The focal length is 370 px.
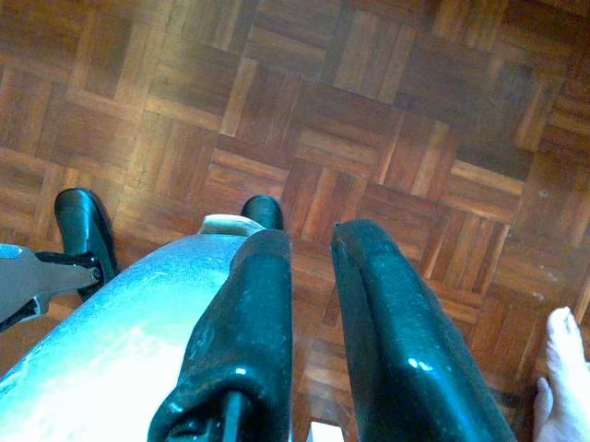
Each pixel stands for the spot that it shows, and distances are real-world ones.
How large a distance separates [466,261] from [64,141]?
72.7cm

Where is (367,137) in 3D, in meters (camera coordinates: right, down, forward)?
(0.130, -0.137, 0.623)

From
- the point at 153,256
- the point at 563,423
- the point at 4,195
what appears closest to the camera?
the point at 153,256

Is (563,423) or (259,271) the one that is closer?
(259,271)

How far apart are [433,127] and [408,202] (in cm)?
13.4

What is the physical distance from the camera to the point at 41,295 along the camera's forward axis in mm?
448

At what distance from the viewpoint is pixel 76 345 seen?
0.095m

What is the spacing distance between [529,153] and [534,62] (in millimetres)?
153

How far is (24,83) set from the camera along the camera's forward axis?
60.5 cm

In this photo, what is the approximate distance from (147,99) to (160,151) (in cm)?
8.8

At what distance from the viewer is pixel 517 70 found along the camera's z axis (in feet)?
2.007

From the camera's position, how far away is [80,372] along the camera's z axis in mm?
89

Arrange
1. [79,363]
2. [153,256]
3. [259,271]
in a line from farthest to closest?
[153,256] → [79,363] → [259,271]

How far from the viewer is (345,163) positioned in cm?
62.7

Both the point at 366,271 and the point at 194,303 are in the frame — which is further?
the point at 194,303

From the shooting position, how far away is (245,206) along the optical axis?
0.629 meters

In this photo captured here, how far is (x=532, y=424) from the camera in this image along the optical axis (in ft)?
2.176

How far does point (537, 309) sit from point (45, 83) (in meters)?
0.939

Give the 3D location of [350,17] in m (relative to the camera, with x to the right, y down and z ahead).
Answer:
(0.100, -0.333, 0.604)

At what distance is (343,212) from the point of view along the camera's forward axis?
633 mm

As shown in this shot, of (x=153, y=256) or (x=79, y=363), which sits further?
(x=153, y=256)

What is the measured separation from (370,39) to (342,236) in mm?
613

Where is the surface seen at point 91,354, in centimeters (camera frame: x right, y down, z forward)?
(-5.1, 3.5, 9.3)
